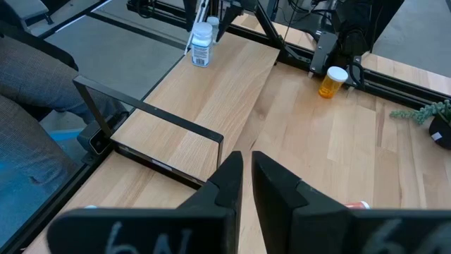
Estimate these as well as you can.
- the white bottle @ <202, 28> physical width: 1.6 inches.
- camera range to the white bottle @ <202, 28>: 18.4 inches.
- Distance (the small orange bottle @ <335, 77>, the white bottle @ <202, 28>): 12.3 inches.
